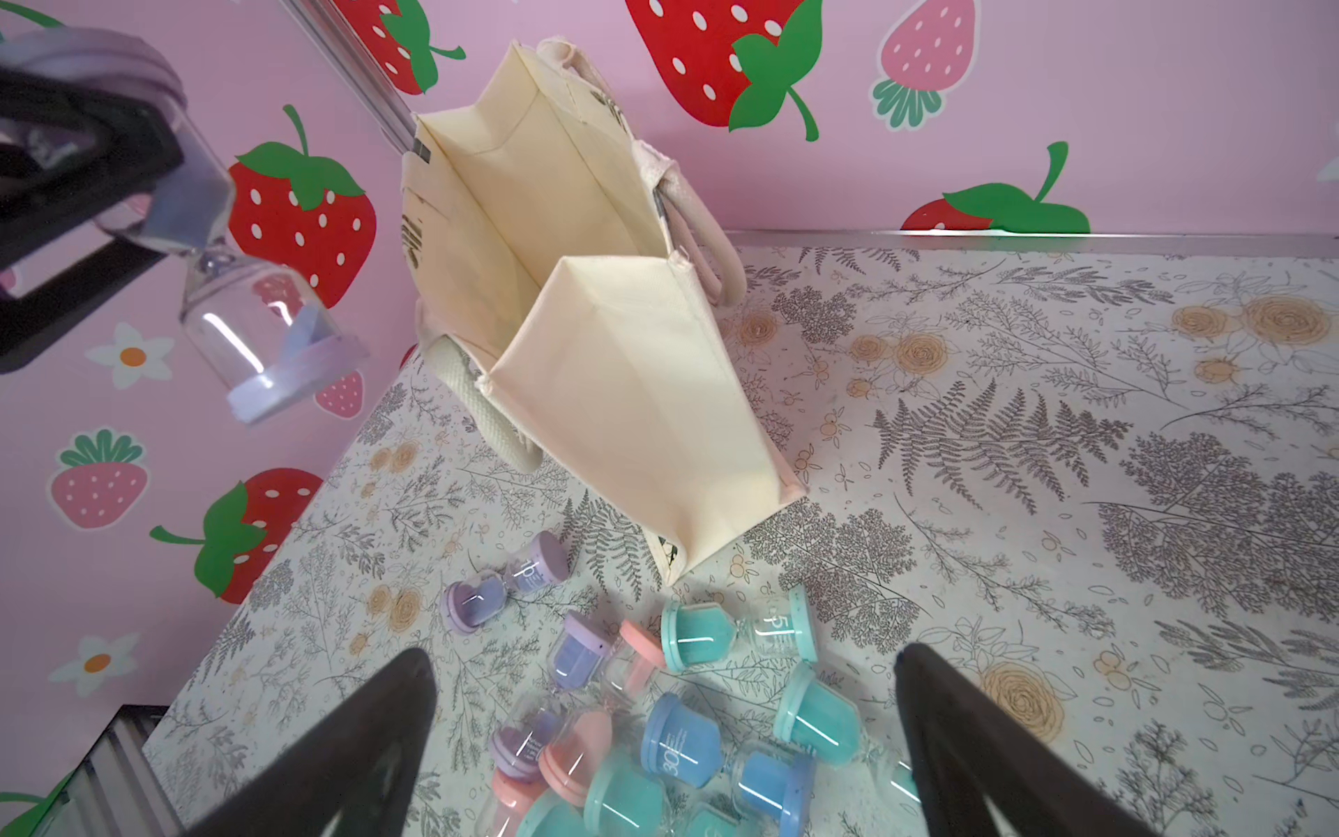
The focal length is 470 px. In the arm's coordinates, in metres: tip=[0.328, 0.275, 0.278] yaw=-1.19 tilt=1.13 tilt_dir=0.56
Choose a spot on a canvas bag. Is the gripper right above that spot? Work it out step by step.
Canvas bag: at (560, 286)
Where the gripper would land: (803, 745)
Gap right in the picture: about -0.055 m
Gap up in the picture: about 0.148 m
Picture right, in the arm's axes = (cos(yaw), sin(yaw)) = (cos(-1.19), sin(-1.19)) = (0.372, -0.928)
Picture up, in the arm's axes = (-sin(yaw), cos(yaw)) = (0.928, 0.372)
Move = gap right * picture right + gap up * picture up = -0.055 * (0.372, -0.928) + 0.148 * (0.928, 0.372) = (0.117, 0.106) m
Target = tip + move = (0.328, 0.275) + (0.117, 0.106) = (0.445, 0.381) m
Length of the move = sqrt(0.117^2 + 0.106^2) = 0.158 m
Lined up (within 0.02 m)? 0.158 >= 0.02, so no
